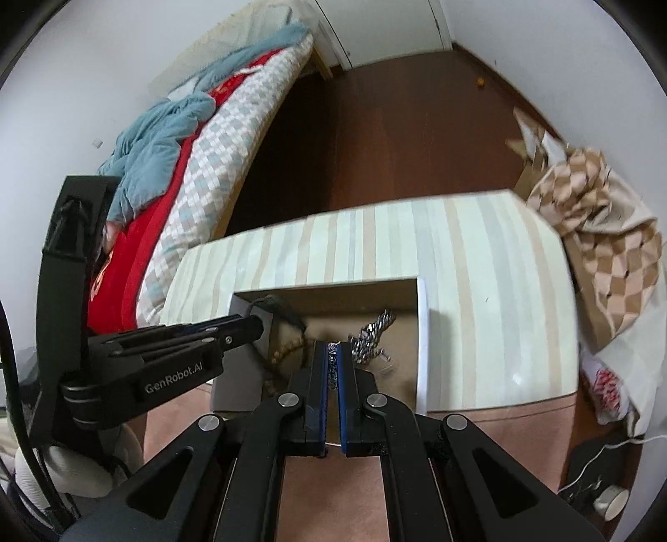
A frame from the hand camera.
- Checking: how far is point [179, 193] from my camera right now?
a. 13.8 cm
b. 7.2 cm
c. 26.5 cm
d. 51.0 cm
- d. 51.0 cm
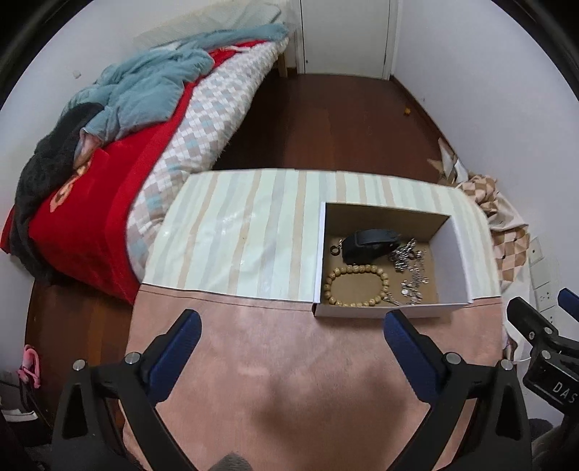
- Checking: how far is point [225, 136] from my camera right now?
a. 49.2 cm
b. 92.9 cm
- a. 49.2 cm
